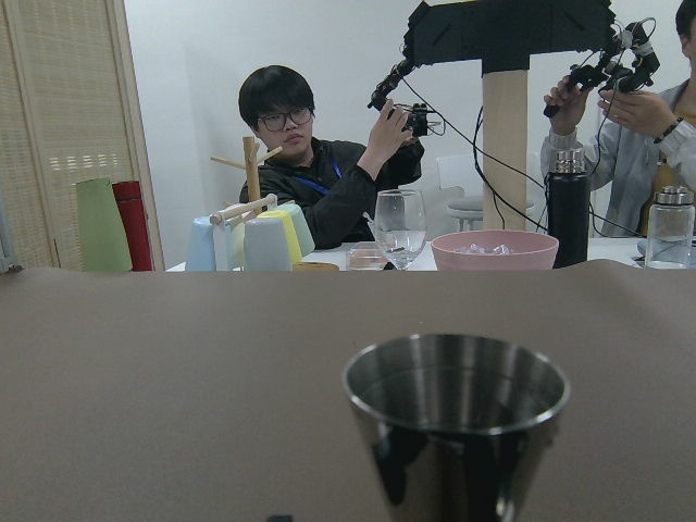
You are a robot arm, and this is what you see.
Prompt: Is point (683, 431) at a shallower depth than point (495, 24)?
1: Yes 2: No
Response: 1

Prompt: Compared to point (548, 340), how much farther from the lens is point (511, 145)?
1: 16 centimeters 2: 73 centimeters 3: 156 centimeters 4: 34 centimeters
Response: 2

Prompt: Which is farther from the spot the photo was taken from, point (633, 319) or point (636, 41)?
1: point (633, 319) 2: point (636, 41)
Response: 2

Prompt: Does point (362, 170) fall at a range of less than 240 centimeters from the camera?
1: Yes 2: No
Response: 1

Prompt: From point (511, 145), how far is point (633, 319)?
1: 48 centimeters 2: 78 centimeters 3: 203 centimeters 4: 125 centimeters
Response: 2

